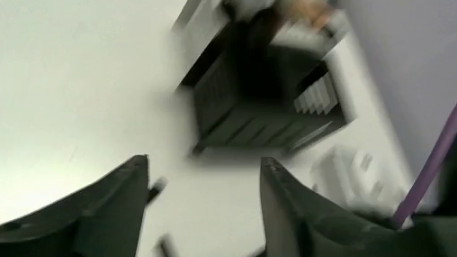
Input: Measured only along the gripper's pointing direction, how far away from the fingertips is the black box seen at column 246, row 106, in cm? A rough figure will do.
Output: 18
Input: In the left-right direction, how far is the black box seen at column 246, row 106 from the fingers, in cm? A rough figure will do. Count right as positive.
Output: +4
